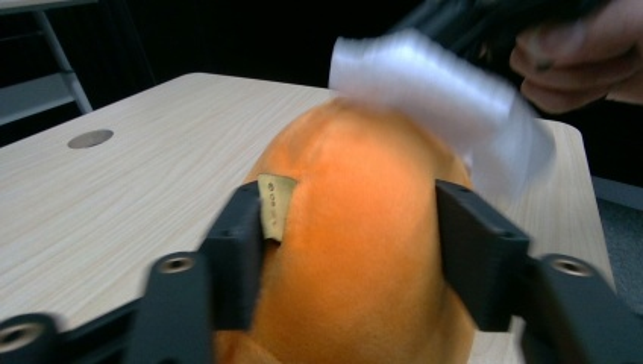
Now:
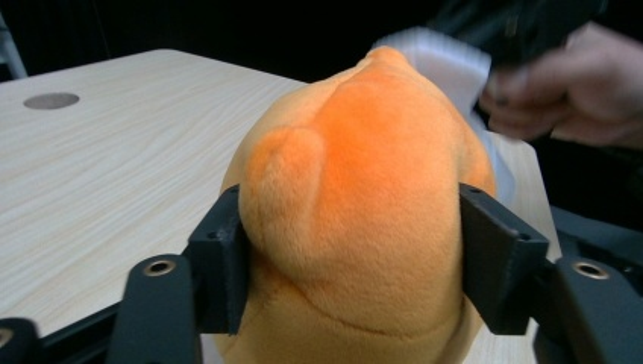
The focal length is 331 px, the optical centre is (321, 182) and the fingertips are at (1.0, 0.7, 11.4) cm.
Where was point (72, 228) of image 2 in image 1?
[96, 262]
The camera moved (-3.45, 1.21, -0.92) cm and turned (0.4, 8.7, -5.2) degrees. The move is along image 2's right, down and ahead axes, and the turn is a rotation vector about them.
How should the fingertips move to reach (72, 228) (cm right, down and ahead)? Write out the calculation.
Match in image 1: (96, 262)
Lens distortion: small
Corrected for the turn = (96, 262) rotated by (-0.4, -8.7, 5.2) degrees = (5, 249)
Shift in x = 5 - 72 = -67 px
Pixels from centre = 5 - 321 = -316 px
Depth = (focal length * move right - pixels from centre * move ahead) / shift = (331 * (-3.45) - (-316) * (-0.92)) / (-67) = (-1141.95 - 290.72) / (-67) = -1432.67 / (-67) = 21.4 cm
Right of the camera ≈ -16.4 cm
Down from the camera ≈ 3.0 cm
Offset = (right, down, depth) - fingertips = (-16.4, 3.0, 21.4) - (1.0, 0.7, 11.4) = (-17.4, 2.3, 10.0) cm
Is that point where the fingertips would close? no
